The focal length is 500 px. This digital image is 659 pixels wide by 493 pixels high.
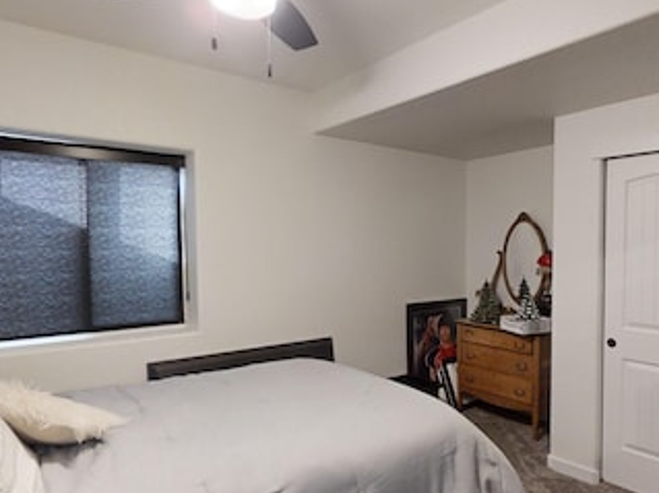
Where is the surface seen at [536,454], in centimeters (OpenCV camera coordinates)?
(137, 137, 305)

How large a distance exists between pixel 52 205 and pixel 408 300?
2.49 meters

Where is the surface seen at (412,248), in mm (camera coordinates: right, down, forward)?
(734, 20, 4186)

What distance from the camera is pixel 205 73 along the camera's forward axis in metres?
3.34

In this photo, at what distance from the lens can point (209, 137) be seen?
3358mm

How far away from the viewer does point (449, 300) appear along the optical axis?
4.41 m

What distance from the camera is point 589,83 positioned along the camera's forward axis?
2274mm

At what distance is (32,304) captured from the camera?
309 centimetres

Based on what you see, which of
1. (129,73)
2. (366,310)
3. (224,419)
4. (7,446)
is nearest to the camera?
(7,446)

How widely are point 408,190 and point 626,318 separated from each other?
2.07 meters

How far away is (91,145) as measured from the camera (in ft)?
10.4

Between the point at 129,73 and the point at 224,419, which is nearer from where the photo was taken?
the point at 224,419

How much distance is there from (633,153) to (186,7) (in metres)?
2.36

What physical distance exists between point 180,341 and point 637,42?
289 centimetres

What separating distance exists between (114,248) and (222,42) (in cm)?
138

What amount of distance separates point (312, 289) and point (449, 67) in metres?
1.88

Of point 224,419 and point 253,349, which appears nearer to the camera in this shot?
point 224,419

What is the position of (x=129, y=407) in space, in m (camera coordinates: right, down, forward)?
(-0.79, 0.67, 2.24)

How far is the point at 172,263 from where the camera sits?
3.46 meters

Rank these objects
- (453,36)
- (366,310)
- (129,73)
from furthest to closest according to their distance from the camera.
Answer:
(366,310), (129,73), (453,36)

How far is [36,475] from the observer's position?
4.89 ft

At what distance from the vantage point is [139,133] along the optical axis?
125 inches

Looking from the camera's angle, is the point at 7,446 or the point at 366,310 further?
the point at 366,310
